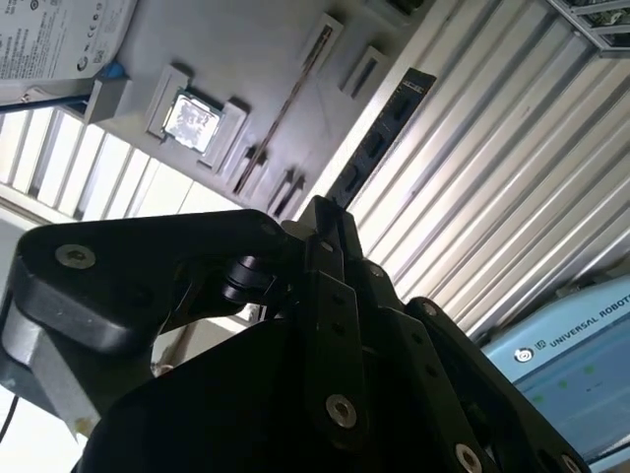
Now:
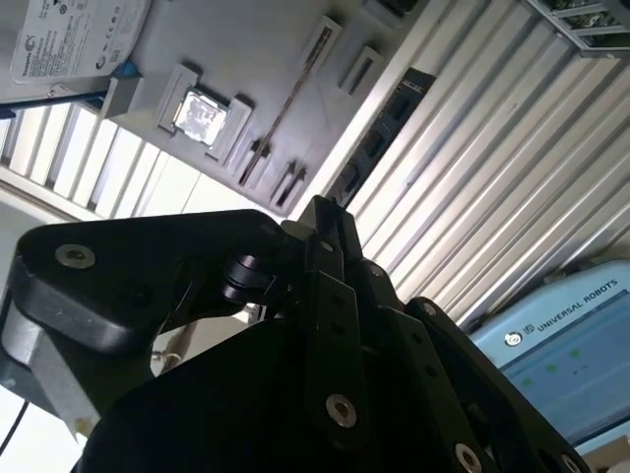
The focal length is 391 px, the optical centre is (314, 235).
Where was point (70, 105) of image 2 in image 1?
[53, 110]
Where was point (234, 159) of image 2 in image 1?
[229, 166]
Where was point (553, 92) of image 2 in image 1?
[569, 94]
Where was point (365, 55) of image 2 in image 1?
[369, 56]
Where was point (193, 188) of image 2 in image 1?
[186, 196]
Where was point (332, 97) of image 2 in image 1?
[332, 99]
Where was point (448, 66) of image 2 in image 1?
[457, 68]
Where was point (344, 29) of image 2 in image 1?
[345, 27]
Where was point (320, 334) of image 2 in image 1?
on the gripper
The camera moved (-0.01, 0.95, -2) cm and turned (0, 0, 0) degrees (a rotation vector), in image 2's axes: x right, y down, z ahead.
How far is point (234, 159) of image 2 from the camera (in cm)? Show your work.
Match in image 1: (229, 166)
Lens distortion: small
With the camera's turn undone = (229, 166) rotated by (0, 0, 0) degrees = (229, 166)
Parallax in y = 166 - 159 = 7 px, too small to triangulate
Depth ~ 32.7 cm
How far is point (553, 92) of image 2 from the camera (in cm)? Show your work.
Match in image 1: (569, 94)
Lens distortion: small
With the camera's turn undone = (569, 94) rotated by (0, 0, 0) degrees = (569, 94)
Parallax in x = 569 - 553 = 16 px
Pixels from centre = 569 - 314 = 255 px
Depth = (focal length * move right - pixels from centre * move ahead) / parallax = (391 * (-0.01) - 255 * (-2)) / 16 = (-3.91 - (-510)) / 16 = 506.09 / 16 = 31.6 cm
